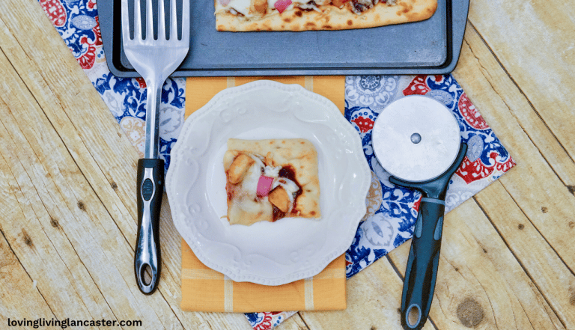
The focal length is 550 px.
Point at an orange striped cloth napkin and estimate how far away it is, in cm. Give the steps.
Location: (252, 294)
Edges: (259, 310), (266, 78)
Size in the image = √((266 - 259)² + (310 - 78)²) = 232 px
True size ≈ 27.1 cm
Distance from the camera = focal length · true size / size in the image = 550 · 27.1 / 232 = 64.2 cm
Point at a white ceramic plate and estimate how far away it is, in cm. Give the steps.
Location: (282, 235)
Edges: (264, 81), (269, 284)
Size in the image = √((269 - 264)² + (284 - 81)²) = 203 px
True size ≈ 23.2 cm
Distance from the camera = focal length · true size / size in the image = 550 · 23.2 / 203 = 62.9 cm
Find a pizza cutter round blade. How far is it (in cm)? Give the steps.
Location: (416, 138)
Edges: (373, 139), (460, 138)
Size in the image = √((460 - 373)² + (139 - 138)²) = 87 px
True size ≈ 9.8 cm
Distance from the camera = focal length · true size / size in the image = 550 · 9.8 / 87 = 62.0 cm
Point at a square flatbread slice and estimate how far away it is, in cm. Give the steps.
Location: (271, 180)
Edges: (226, 182), (318, 179)
Size in the image = √((318 - 226)² + (182 - 179)²) = 92 px
True size ≈ 10.5 cm
Distance from the camera = focal length · true size / size in the image = 550 · 10.5 / 92 = 62.8 cm
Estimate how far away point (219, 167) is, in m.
0.648
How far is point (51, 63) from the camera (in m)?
0.669
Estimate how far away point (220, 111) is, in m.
0.625
